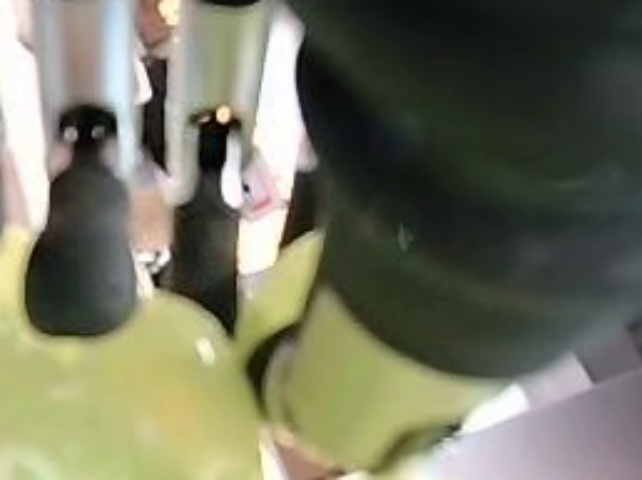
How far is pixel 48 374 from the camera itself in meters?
0.081

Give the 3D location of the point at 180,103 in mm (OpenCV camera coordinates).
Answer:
(-25, -24, 135)

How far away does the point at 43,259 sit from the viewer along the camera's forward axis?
9.9cm

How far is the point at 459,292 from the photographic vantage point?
72 mm

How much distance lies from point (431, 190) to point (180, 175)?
0.253ft

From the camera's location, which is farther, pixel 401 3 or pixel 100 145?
pixel 100 145

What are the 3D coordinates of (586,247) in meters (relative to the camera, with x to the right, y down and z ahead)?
(0.020, 0.001, 0.067)

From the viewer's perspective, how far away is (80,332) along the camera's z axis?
0.100m

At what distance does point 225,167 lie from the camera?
0.136 metres

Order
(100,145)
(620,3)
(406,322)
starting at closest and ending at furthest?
(620,3) < (406,322) < (100,145)

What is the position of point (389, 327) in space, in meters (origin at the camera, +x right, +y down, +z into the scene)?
(0.007, 0.009, 0.082)

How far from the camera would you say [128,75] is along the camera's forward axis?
4.75 inches

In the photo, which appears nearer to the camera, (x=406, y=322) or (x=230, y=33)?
(x=406, y=322)

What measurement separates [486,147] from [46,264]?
0.201 feet

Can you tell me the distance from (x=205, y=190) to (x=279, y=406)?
4.4 cm

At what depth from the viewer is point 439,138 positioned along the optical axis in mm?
64

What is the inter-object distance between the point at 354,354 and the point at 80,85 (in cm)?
6.0

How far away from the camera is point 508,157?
62 mm

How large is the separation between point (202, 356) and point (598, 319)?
0.185ft

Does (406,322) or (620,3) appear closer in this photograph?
(620,3)

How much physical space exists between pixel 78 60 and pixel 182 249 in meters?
0.036

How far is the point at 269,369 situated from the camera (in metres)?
0.110

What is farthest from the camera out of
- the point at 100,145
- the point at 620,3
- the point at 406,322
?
the point at 100,145
